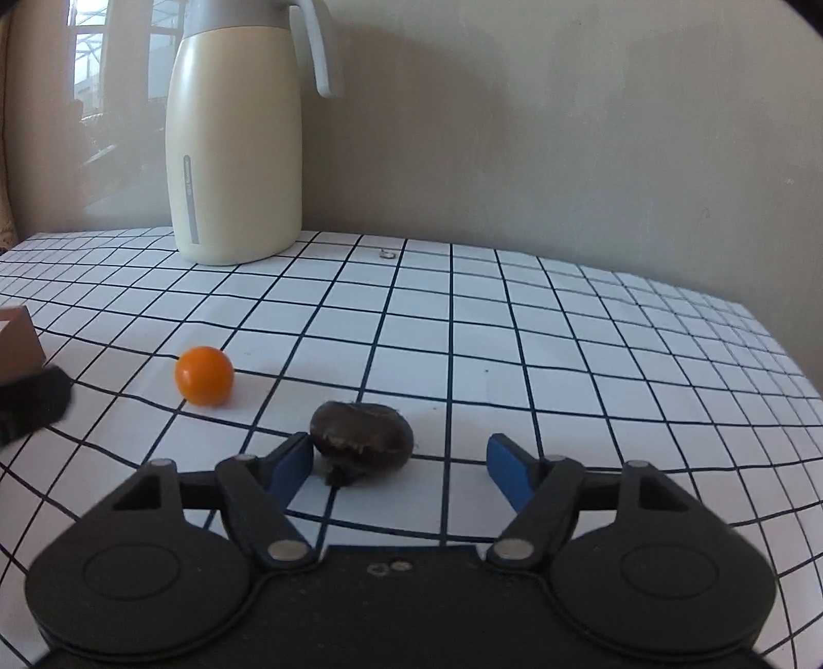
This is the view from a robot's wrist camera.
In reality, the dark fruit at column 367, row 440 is 37 millimeters wide.
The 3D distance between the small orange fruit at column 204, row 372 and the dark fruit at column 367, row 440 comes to 90 millimeters.
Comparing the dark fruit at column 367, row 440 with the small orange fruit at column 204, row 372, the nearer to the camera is the dark fruit.
